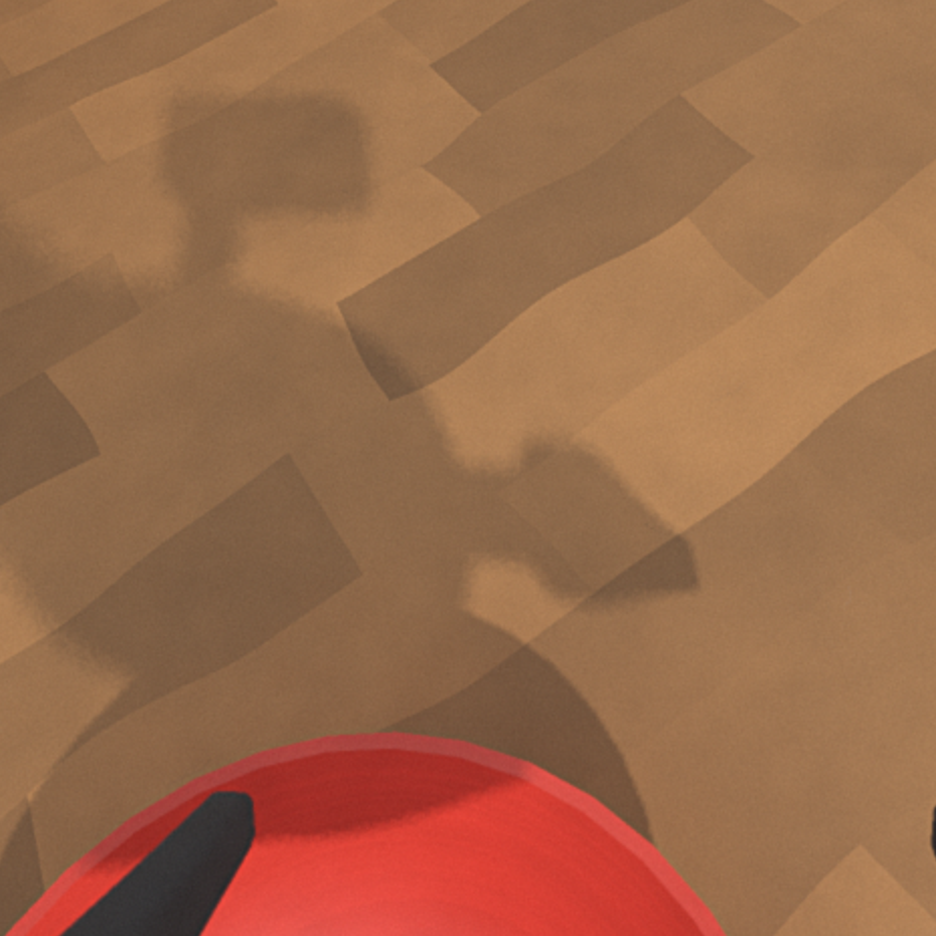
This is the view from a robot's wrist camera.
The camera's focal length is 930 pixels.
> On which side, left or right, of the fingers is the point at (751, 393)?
right
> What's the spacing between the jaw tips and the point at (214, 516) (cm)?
around 17 cm
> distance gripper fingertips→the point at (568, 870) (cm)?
around 5 cm
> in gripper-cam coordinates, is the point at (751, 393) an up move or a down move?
up
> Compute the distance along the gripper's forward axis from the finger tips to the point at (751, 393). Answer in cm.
around 14 cm
